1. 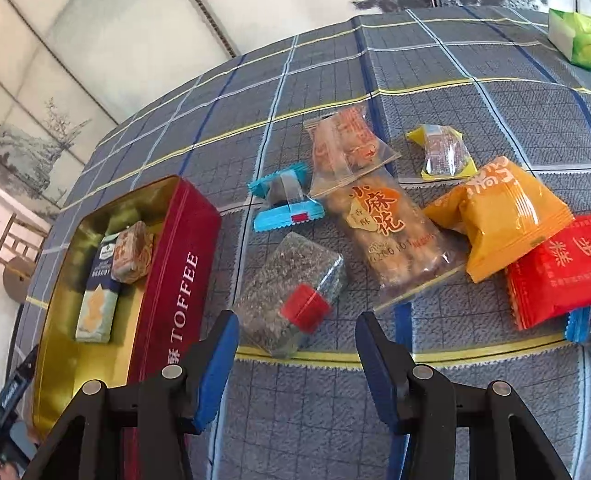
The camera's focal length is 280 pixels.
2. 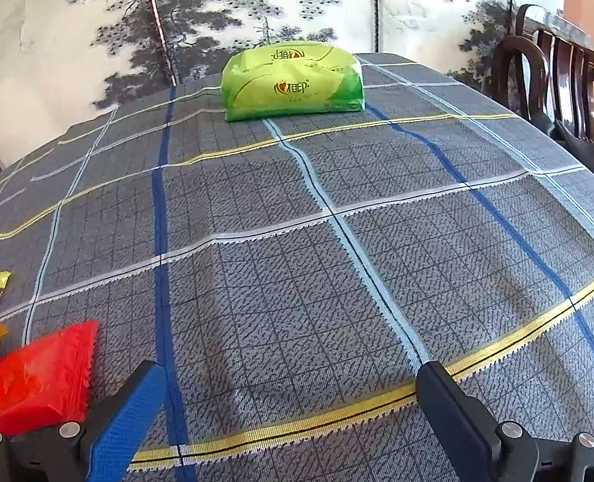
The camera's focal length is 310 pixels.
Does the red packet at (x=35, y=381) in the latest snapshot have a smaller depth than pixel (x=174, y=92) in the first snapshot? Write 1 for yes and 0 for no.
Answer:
1
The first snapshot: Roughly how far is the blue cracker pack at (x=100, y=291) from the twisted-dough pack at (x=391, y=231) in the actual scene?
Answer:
25.5 cm
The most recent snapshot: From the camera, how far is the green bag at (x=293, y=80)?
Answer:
26.4 cm
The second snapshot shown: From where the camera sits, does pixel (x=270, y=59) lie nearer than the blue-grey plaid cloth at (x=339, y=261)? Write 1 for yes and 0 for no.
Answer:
0
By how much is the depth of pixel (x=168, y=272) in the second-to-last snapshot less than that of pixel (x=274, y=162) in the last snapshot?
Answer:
6.8 cm
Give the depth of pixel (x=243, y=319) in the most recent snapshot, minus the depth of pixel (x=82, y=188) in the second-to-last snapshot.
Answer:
-34.4 cm
